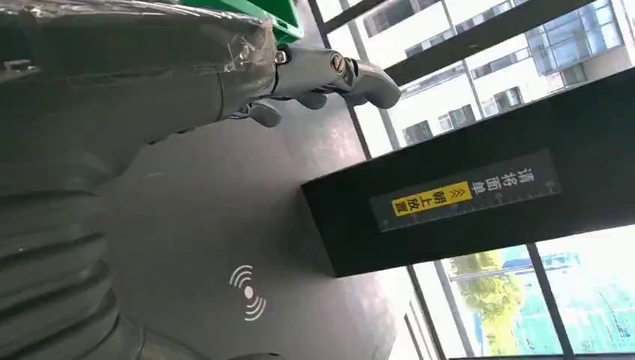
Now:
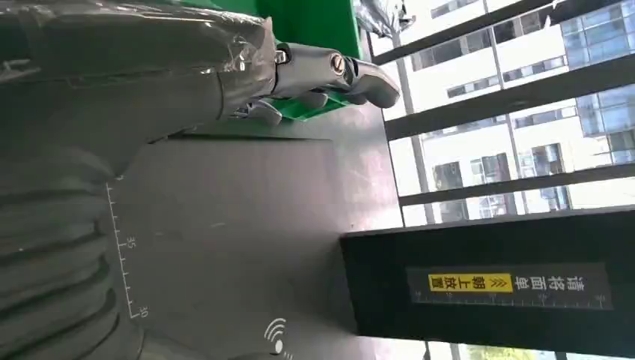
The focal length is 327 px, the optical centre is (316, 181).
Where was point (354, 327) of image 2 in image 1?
[330, 270]
